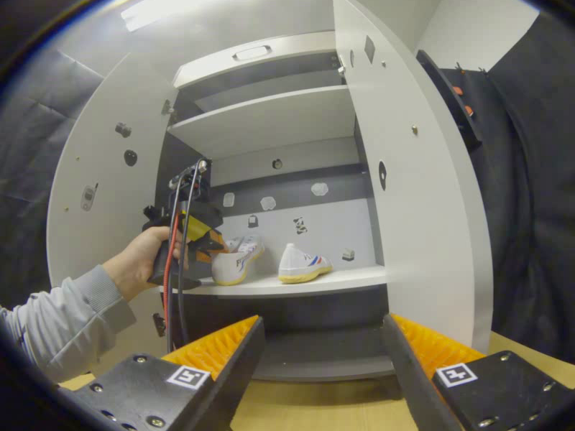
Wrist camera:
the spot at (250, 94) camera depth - 25.6 in.
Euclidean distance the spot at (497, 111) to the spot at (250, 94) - 42.9 in.
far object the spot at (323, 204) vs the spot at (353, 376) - The spot at (323, 204).
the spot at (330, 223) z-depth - 25.5 in.
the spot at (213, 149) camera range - 27.7 in.
